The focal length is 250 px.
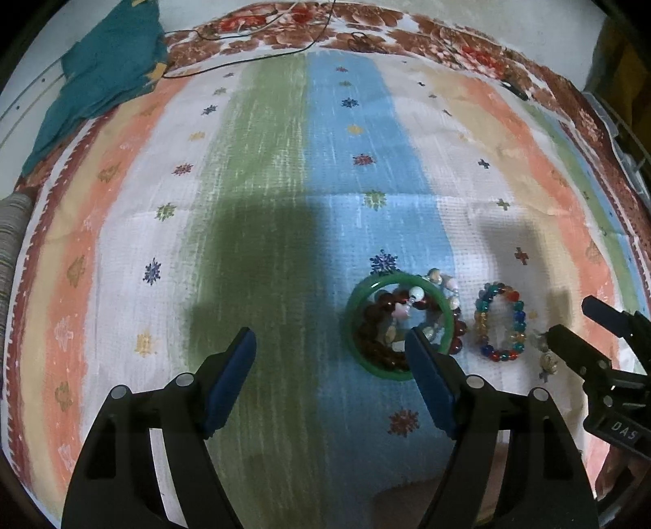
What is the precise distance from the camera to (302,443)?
13.1 cm

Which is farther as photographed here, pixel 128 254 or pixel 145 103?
pixel 145 103

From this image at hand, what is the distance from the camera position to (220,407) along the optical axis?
7.0 centimetres

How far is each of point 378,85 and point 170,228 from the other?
34.9cm

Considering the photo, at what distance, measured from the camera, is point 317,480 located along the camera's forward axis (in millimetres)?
119

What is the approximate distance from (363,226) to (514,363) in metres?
0.176

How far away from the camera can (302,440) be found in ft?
0.432

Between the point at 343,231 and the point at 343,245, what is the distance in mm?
12

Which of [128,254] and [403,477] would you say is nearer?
[403,477]

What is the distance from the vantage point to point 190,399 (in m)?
0.063

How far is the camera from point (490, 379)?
0.500ft

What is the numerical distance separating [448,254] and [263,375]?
0.168 meters

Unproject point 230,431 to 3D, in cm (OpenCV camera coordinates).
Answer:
(-6.5, 10.7, 12.8)

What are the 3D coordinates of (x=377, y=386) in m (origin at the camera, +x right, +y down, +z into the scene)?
(0.032, 0.079, 0.152)

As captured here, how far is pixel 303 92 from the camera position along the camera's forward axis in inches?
11.15

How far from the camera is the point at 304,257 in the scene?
0.611 ft

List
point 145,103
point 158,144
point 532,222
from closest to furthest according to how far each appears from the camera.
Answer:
point 532,222 → point 158,144 → point 145,103
